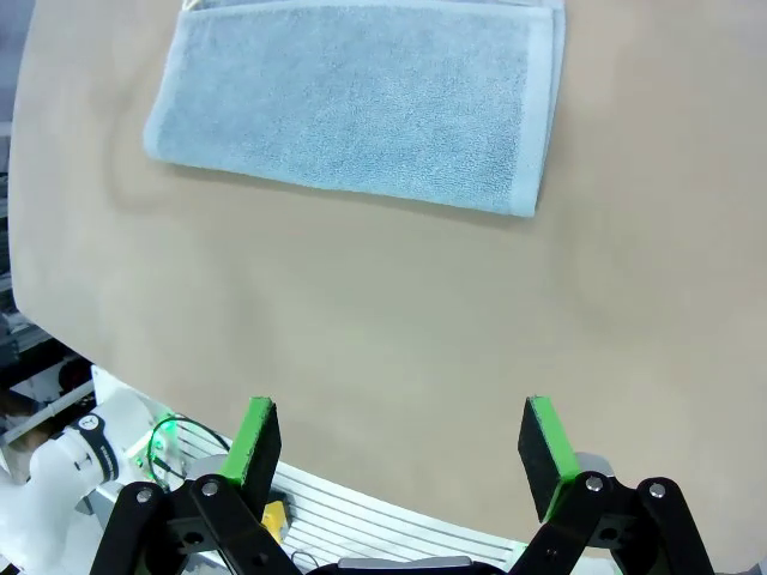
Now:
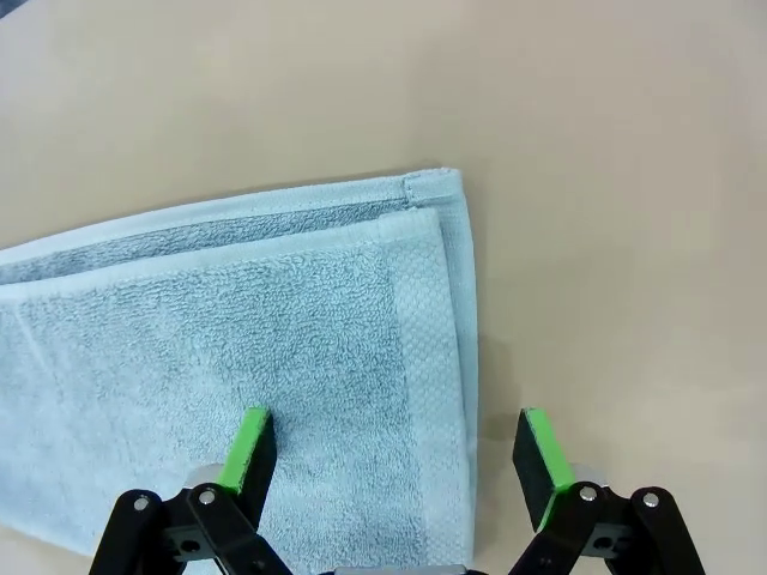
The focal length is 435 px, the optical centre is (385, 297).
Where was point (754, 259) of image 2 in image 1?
[704, 89]
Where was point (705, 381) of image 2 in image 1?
[674, 141]
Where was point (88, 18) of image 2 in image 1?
out of view
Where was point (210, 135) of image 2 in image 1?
out of view
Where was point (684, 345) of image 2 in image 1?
[661, 114]
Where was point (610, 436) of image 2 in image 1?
[619, 148]
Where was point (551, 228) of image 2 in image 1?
[599, 39]
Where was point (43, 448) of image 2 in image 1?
[271, 106]
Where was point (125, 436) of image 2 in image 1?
[354, 92]
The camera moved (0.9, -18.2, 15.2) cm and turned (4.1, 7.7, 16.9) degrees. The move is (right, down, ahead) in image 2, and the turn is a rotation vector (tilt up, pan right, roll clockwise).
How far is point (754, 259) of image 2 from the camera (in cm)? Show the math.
Match in image 1: (704, 89)
Lens distortion: too large to triangulate
Depth by eye ≈ 12.6 cm
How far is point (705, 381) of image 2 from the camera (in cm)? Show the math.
Match in image 1: (674, 141)
Lens distortion: too large to triangulate
Depth by eye ≈ 13.9 cm
